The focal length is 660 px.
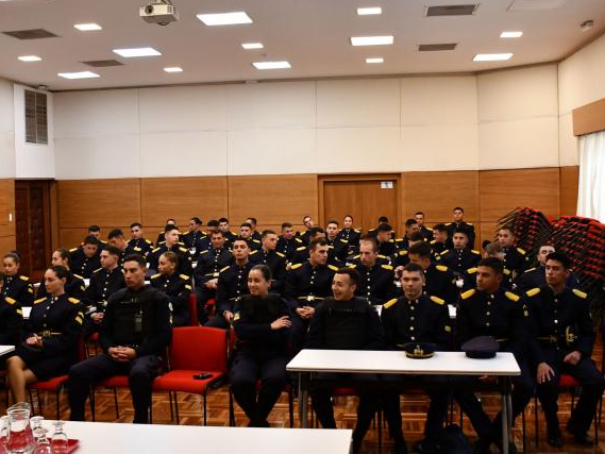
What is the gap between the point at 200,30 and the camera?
9.84 metres

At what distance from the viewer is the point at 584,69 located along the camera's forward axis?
11.7 meters

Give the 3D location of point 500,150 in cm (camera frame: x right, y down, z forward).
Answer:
(424, -165, 1423)

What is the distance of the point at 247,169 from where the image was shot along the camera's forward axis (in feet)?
49.6

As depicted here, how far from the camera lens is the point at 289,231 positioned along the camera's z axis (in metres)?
12.4

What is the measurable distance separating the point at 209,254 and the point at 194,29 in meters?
3.57

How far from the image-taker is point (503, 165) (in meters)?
14.2

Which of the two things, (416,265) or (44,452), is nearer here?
(44,452)

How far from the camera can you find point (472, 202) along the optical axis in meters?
14.6

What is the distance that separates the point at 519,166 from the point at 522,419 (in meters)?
9.23

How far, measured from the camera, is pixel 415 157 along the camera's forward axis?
14.7 m

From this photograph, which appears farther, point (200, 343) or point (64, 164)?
point (64, 164)

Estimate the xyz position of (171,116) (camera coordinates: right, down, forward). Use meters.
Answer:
(-3.08, -2.61, 15.26)

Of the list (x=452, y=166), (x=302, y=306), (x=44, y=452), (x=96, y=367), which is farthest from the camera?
(x=452, y=166)

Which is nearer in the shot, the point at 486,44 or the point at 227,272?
the point at 227,272

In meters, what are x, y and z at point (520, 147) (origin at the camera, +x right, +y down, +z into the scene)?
(4.58, -1.69, 13.97)

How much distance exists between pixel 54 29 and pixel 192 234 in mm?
4588

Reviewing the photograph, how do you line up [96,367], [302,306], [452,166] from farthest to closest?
1. [452,166]
2. [302,306]
3. [96,367]

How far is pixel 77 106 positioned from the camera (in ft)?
50.9

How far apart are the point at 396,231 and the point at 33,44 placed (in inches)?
339

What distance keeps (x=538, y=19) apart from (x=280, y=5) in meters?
3.96

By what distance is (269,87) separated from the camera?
49.1 ft

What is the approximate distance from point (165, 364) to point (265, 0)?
4871mm
